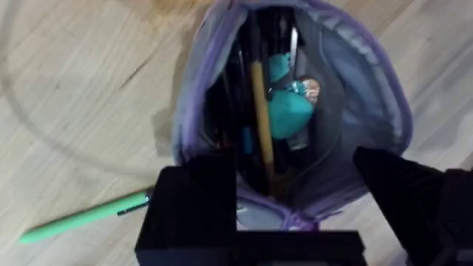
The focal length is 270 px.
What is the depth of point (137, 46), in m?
0.212
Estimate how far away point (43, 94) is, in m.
0.209
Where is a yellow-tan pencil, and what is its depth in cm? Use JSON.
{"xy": [261, 117], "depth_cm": 21.6}
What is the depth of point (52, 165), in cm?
22.9
